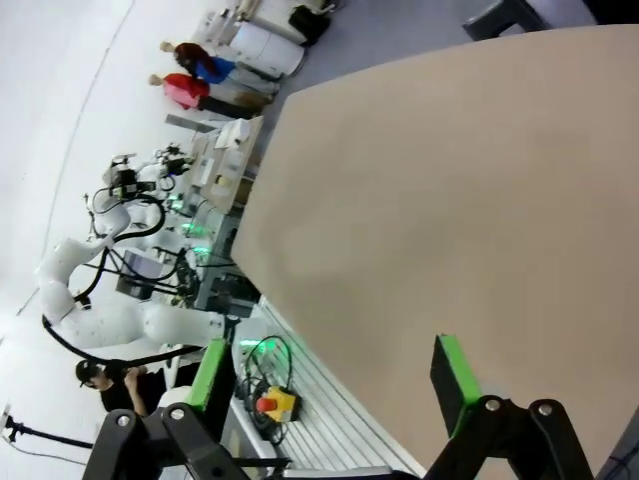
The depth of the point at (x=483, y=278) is 40.2 cm.
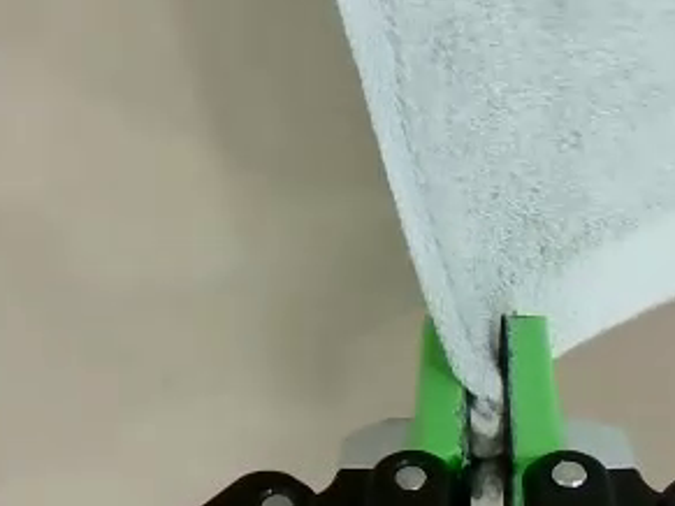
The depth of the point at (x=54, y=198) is 20.0 cm.
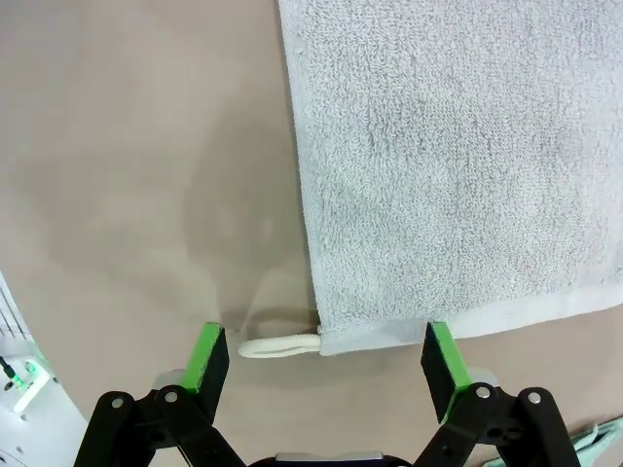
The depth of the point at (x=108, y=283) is 14.8 cm.
